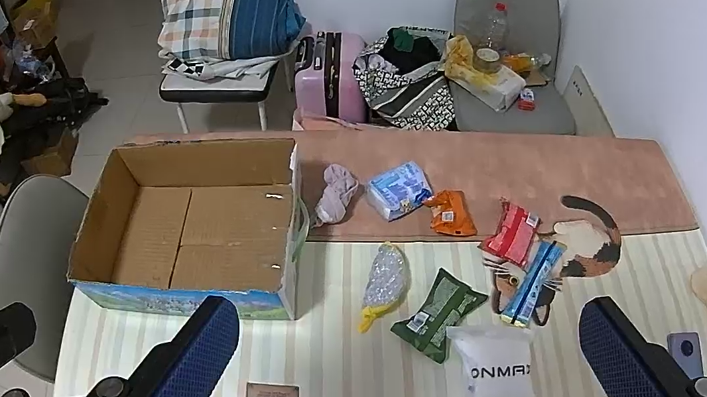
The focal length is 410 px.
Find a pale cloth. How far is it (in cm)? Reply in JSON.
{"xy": [335, 192], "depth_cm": 63.1}
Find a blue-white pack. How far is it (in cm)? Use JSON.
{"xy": [399, 187], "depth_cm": 66.4}
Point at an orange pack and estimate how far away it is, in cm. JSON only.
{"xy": [450, 214], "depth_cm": 62.9}
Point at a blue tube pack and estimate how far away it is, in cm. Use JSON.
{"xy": [534, 283], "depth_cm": 58.4}
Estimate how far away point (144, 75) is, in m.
1.913
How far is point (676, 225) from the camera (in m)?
0.697
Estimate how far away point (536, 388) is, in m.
0.503
